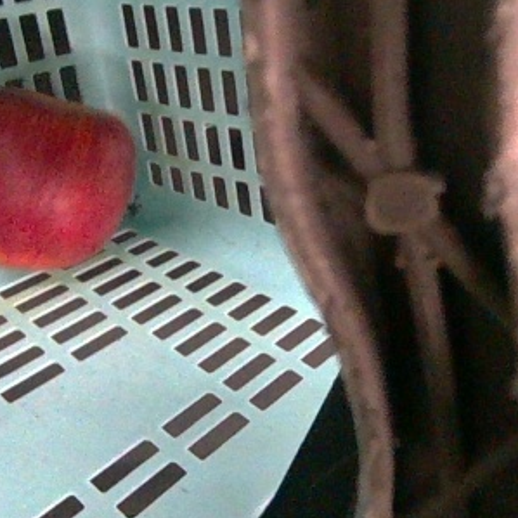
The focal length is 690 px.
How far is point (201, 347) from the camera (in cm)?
28.1
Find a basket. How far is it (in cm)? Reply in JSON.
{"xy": [73, 435], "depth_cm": 24.3}
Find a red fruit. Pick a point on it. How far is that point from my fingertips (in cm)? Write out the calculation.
Where the fingertips would meet: at (413, 346), depth ~ 10.2 cm
Red fruit: at (32, 167), depth ~ 26.2 cm
Ahead = object depth - fingertip depth = 26.2 - 10.2 = 16.0 cm
Right of the fingertips ~ -13.1 cm
Down from the fingertips ~ -3.4 cm
Straight-line distance = sqrt(ahead**2 + right**2 + down**2) = sqrt(16.0**2 + (-13.1)**2 + (-3.4)**2) = 21.0 cm
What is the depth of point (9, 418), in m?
0.250
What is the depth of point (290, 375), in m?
0.268
